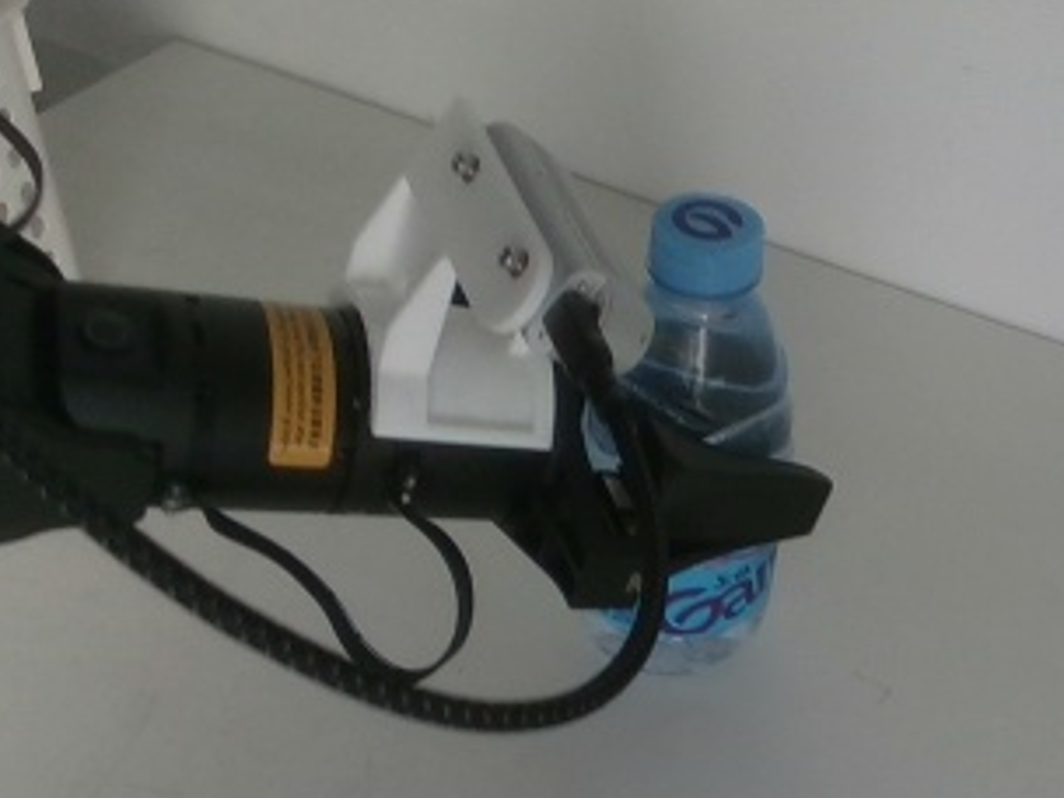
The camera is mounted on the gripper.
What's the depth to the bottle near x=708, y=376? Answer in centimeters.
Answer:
Looks like 46.0 cm.
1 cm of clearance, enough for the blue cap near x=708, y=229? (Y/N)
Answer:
N
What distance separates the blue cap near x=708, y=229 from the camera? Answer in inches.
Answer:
About 17.9 in from the camera.
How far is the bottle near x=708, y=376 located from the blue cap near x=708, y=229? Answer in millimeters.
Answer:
Around 42 mm.
